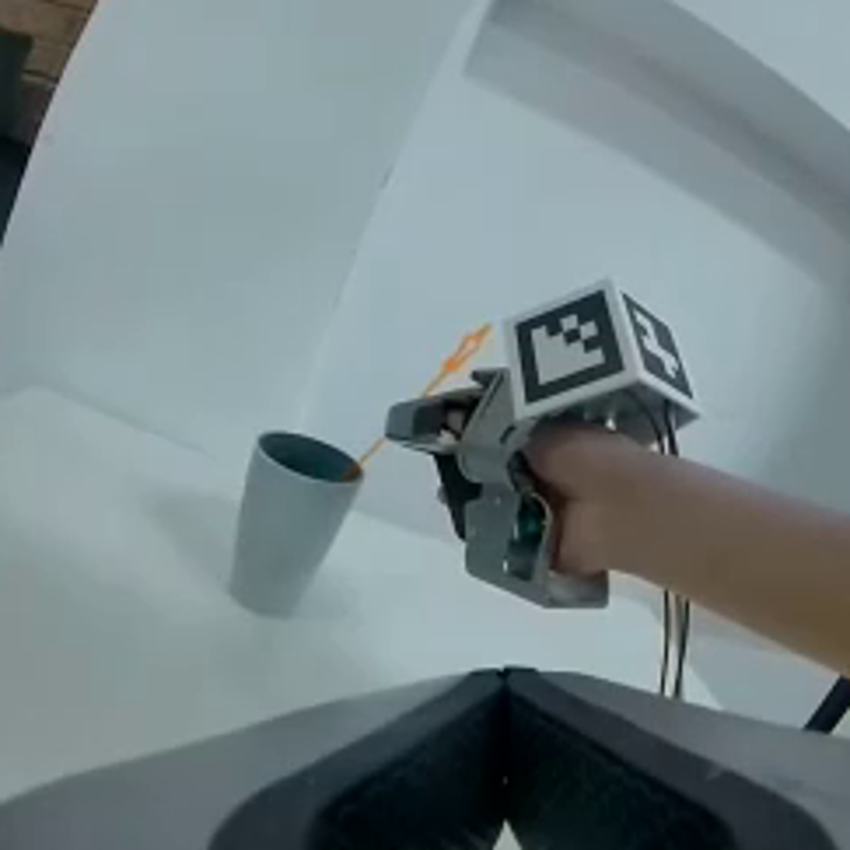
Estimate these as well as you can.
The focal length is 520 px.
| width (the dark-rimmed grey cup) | 6.7 cm |
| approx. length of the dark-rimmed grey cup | 13.3 cm |
